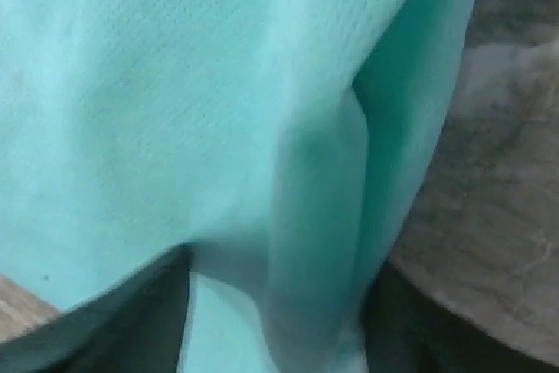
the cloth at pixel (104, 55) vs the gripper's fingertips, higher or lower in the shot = higher
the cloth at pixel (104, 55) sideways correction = 3.7 centimeters to the left
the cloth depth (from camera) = 12.6 centimeters
